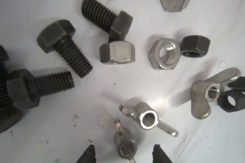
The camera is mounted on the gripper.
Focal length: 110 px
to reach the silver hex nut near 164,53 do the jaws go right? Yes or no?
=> yes
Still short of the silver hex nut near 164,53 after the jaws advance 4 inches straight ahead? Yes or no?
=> no
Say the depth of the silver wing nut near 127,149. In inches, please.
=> 3.7 inches
